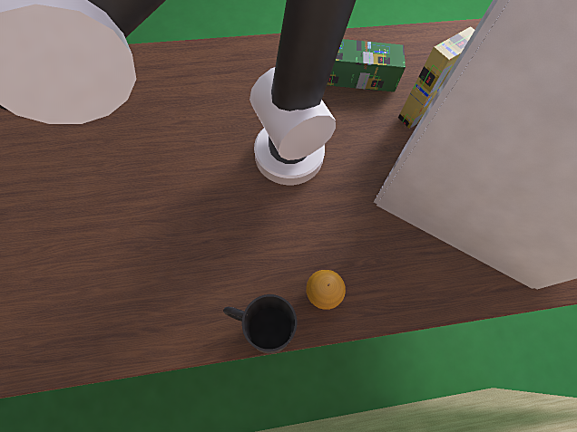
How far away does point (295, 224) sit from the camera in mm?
641

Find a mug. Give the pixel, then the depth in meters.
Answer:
(267, 322), 0.563 meters

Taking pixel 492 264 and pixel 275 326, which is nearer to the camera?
pixel 275 326

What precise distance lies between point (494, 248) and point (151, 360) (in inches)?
23.57

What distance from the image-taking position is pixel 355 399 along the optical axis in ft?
3.716

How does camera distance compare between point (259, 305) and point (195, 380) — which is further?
point (195, 380)

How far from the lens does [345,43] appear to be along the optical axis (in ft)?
2.424

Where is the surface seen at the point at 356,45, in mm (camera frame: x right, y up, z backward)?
(148, 375, -738)

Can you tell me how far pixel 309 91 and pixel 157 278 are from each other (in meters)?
0.404

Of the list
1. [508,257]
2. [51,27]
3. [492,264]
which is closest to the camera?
[51,27]

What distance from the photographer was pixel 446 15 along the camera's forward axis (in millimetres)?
1933

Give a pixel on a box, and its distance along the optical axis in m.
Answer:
[433,77], 0.617 m

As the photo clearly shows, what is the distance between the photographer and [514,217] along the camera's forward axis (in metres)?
0.489

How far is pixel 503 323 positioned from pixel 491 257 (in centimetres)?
85.3

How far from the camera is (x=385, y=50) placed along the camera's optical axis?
736mm

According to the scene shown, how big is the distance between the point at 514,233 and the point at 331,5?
421mm

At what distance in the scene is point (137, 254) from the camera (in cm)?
60.5

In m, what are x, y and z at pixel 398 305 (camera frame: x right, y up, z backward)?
(0.192, -0.157, -0.587)

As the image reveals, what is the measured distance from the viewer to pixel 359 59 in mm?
722
